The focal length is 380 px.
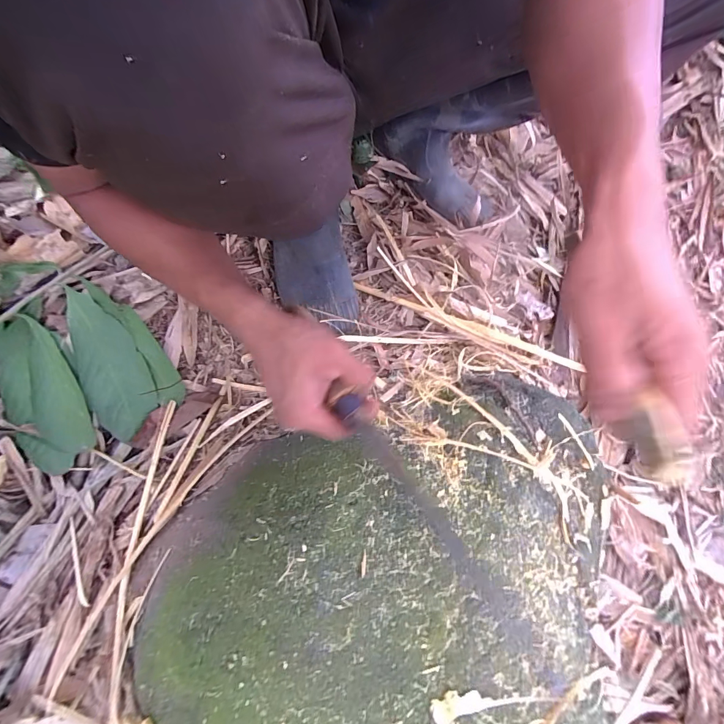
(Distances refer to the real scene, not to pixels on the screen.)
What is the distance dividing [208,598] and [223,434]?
17.9cm

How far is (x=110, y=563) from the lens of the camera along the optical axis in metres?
0.431

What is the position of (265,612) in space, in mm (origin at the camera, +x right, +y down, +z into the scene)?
(-82, 211, 329)

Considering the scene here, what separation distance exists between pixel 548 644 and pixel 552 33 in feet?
1.571

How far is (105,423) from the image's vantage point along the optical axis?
46.7 centimetres

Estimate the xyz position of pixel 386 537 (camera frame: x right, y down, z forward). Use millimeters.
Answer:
(22, 159, 351)

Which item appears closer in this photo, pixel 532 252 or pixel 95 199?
pixel 95 199

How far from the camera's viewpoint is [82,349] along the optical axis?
45.5cm

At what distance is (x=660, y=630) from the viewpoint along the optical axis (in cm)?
67.3

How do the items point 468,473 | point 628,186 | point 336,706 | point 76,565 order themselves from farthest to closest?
point 76,565
point 468,473
point 336,706
point 628,186

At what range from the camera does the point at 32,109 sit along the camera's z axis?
14.8cm

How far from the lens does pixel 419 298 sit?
0.542 m

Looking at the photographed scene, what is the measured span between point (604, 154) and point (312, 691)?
1.415 ft

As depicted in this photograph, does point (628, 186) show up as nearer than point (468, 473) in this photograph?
Yes

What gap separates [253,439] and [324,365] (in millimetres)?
216

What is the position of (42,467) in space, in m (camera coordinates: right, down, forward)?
(-0.367, 0.120, 0.437)

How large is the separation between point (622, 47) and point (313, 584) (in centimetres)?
44.7

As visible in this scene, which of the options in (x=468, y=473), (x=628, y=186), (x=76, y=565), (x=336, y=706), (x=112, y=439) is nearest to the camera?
(x=628, y=186)

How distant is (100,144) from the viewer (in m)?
0.155

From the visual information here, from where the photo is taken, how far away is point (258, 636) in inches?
12.72

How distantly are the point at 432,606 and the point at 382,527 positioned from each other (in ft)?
0.241

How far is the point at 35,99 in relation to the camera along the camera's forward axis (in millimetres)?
142
